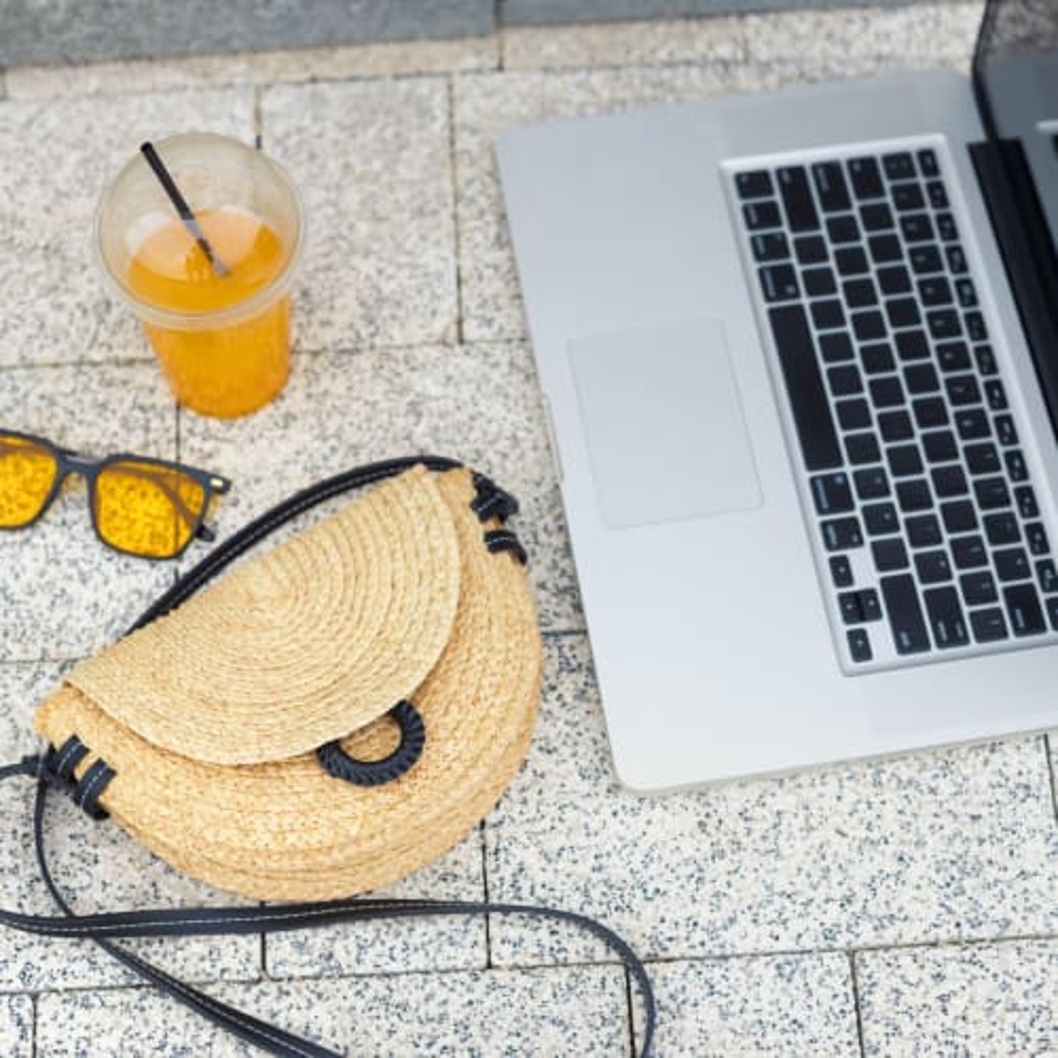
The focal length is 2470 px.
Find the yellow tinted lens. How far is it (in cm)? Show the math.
Pixel: (147, 508)
Edges: (96, 494), (197, 521)
Size in the image = √((197 − 96)² + (521 − 494)²) = 105 px
True size ≈ 5.6 cm
Depth = focal length × true size / size in the image = 2470 × 5.6 / 105 = 131.7 cm
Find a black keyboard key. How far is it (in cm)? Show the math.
Pixel: (805, 388)
Edges: (783, 305), (826, 468)
Size in the image = √((826 − 783)² + (468 − 305)²) = 169 px
True size ≈ 8.7 cm
Depth = focal length × true size / size in the image = 2470 × 8.7 / 169 = 127.2 cm
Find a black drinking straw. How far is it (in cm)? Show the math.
Pixel: (183, 208)
Edges: (144, 144), (223, 274)
Size in the image = √((223 − 144)² + (274 − 144)²) = 152 px
True size ≈ 7.3 cm
Depth = focal length × true size / size in the image = 2470 × 7.3 / 152 = 118.6 cm
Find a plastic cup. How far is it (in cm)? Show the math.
Pixel: (193, 290)
Edges: (180, 136), (235, 415)
Size in the image = √((235 − 180)² + (415 − 136)²) = 284 px
True size ≈ 14.1 cm
Depth = focal length × true size / size in the image = 2470 × 14.1 / 284 = 122.6 cm
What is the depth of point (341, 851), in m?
1.197
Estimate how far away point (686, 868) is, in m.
1.267
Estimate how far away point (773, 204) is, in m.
1.302
